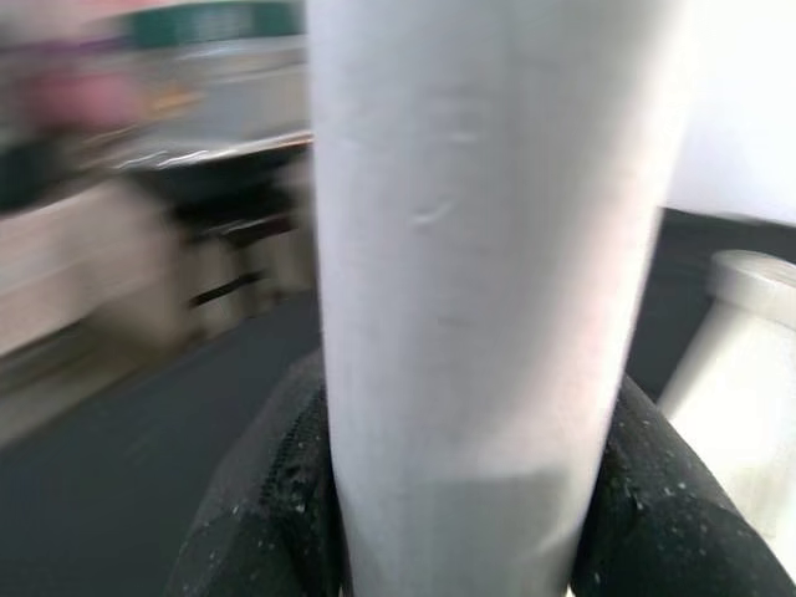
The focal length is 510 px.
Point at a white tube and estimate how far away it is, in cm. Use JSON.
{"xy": [499, 136], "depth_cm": 5.2}
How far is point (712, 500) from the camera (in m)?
0.058
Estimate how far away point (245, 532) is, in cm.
5.6
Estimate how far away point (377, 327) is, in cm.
5.6
